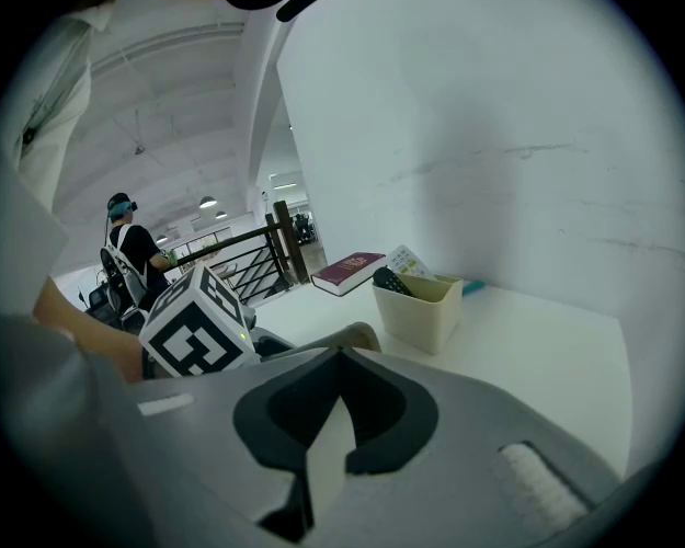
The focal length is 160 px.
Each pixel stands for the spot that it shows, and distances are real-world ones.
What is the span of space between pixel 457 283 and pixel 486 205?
8.22 inches

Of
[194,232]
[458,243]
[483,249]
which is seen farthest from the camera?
[194,232]

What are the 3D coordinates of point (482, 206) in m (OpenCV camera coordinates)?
(0.291, -0.138, 0.269)

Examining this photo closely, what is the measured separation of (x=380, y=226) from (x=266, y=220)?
3062 mm

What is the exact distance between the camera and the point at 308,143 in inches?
27.53

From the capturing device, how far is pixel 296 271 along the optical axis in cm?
219.4

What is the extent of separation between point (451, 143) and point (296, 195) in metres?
4.487

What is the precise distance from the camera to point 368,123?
396 mm

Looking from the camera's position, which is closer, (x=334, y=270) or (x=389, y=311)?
(x=389, y=311)

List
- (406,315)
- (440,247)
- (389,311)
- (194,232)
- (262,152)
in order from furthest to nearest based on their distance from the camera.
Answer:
(194,232)
(262,152)
(440,247)
(389,311)
(406,315)

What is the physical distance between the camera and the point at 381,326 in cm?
31.2

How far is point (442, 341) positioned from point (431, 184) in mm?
350

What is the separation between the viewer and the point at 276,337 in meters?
0.217

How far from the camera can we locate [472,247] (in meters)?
0.319

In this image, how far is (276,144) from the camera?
9.848 feet

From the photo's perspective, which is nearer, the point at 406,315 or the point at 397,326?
the point at 406,315

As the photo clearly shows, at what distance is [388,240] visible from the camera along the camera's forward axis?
0.543 meters

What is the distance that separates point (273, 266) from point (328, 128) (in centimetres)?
186.2

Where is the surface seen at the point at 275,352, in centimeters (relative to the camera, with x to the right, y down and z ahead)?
(-9.0, 10.6, 20.3)

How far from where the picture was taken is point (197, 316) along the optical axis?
8.7 centimetres

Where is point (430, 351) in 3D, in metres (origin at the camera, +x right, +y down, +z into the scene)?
(0.130, 0.115, 0.218)

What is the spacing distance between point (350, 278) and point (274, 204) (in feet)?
6.065

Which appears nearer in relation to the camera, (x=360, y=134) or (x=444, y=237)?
(x=444, y=237)
